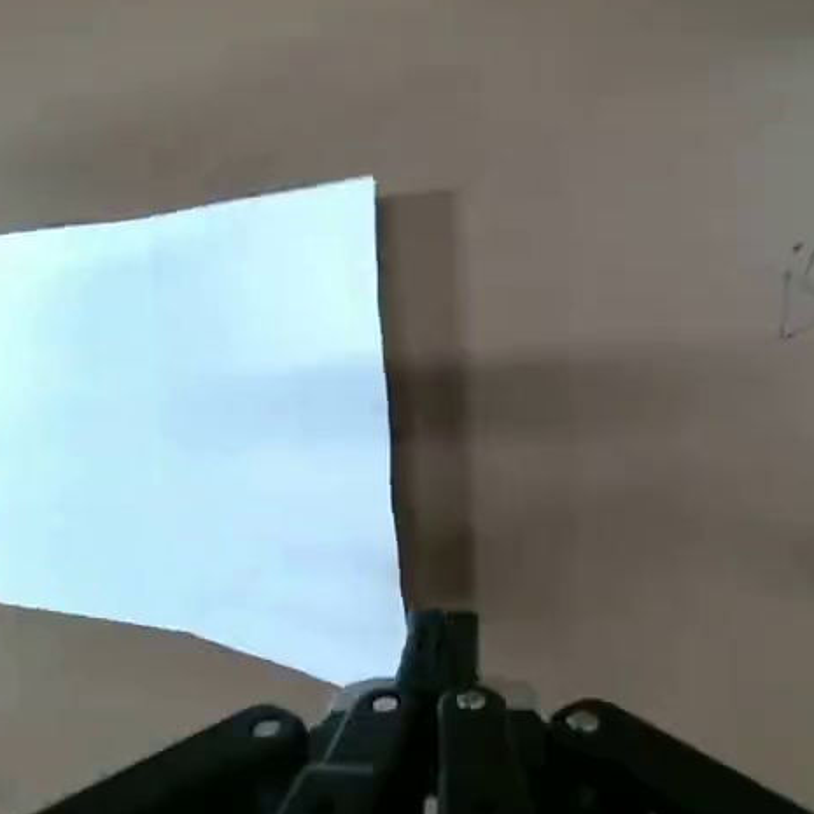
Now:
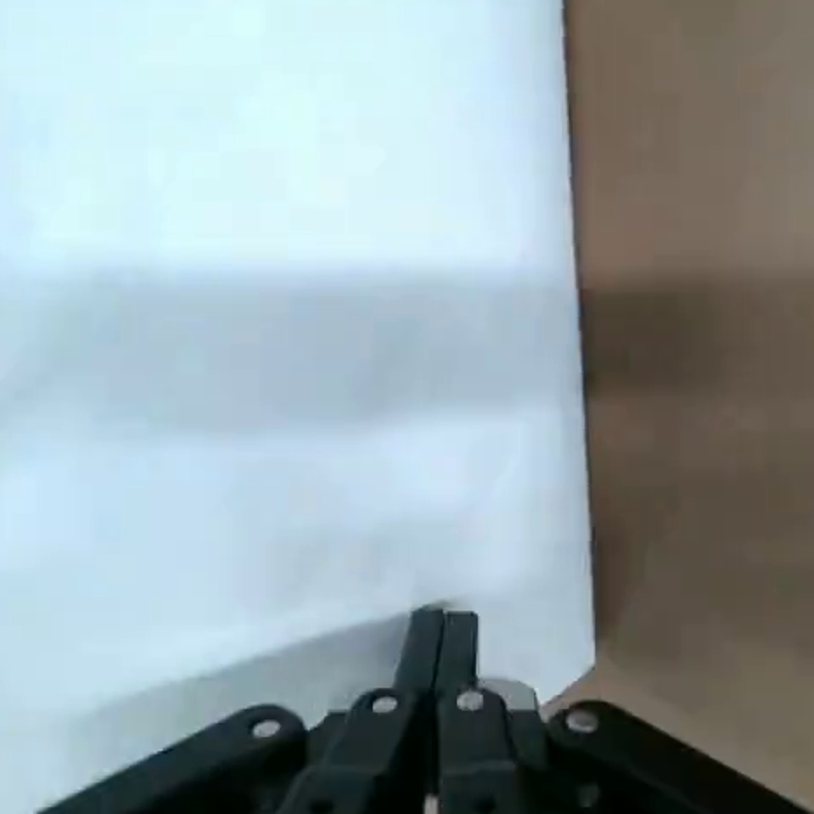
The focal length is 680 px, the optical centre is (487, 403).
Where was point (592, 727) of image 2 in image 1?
on the gripper
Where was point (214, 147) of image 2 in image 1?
out of view
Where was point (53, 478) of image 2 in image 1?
out of view
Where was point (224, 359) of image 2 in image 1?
out of view
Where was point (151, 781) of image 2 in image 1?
on the gripper
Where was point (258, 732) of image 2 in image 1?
on the gripper
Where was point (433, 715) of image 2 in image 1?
on the gripper
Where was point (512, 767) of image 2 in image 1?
on the gripper
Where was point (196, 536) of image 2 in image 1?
out of view
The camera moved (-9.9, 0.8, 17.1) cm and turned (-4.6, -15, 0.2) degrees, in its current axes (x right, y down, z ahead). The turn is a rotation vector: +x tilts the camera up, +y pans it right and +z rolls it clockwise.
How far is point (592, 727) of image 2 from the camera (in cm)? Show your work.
Same point in image 1: it moves with the camera, so can't triangulate
Depth: about 10.0 cm
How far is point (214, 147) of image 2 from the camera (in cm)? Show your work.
Same point in image 1: out of view, so can't triangulate
Depth: about 12.7 cm
